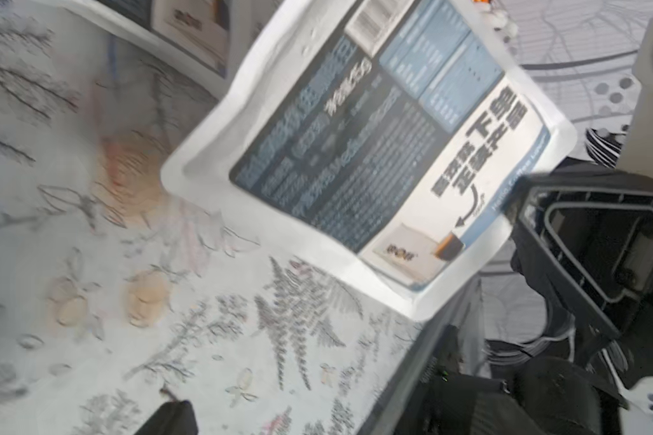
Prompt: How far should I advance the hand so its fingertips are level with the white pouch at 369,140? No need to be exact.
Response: 6 centimetres.

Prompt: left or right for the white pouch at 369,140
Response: Right.

